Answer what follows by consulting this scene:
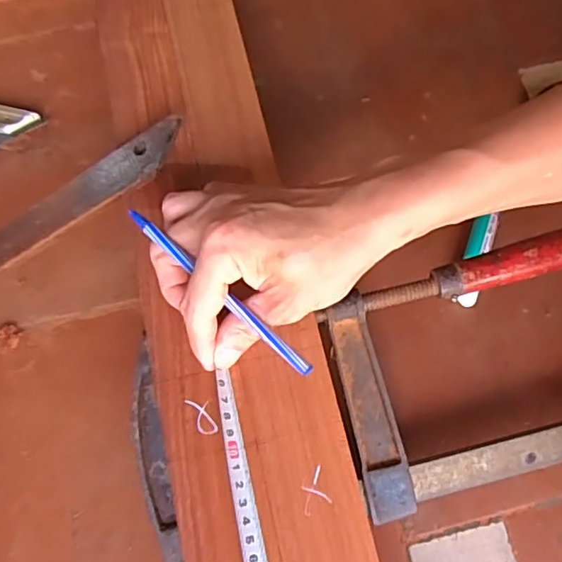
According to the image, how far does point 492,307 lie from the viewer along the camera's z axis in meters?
0.457

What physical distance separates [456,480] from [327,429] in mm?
122

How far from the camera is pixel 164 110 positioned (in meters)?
0.422

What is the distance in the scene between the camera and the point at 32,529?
0.401 meters

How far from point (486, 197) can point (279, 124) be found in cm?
29.0

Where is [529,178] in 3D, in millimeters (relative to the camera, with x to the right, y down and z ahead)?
(127, -50, 287)

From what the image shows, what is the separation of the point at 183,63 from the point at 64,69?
0.189m

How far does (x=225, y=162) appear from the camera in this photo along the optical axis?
40.6cm

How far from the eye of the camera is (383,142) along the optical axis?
1.737 ft

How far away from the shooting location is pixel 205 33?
449 millimetres

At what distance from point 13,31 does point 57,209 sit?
28.8cm

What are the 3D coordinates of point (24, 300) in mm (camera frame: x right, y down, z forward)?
(-210, 20, 477)

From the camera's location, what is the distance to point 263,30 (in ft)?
1.903

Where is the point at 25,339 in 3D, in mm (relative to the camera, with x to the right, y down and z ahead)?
(-203, 51, 459)

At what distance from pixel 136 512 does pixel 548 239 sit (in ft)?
1.157

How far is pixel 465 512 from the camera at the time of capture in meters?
0.391

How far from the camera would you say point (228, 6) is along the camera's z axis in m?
0.458
